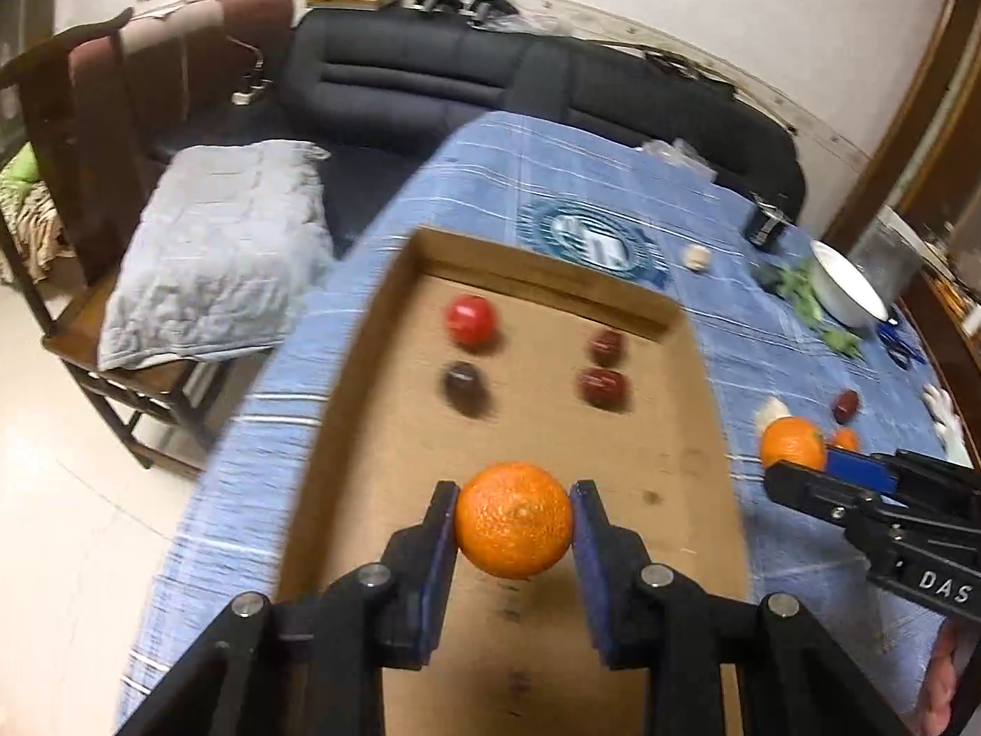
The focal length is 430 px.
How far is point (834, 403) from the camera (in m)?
0.33
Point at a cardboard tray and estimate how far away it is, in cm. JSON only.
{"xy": [517, 700], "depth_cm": 14.5}
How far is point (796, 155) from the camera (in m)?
1.07
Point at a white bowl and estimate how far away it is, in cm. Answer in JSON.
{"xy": [843, 290], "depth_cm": 41.2}
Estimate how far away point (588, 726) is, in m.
0.14
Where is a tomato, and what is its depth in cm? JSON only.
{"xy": [470, 318], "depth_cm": 23.7}
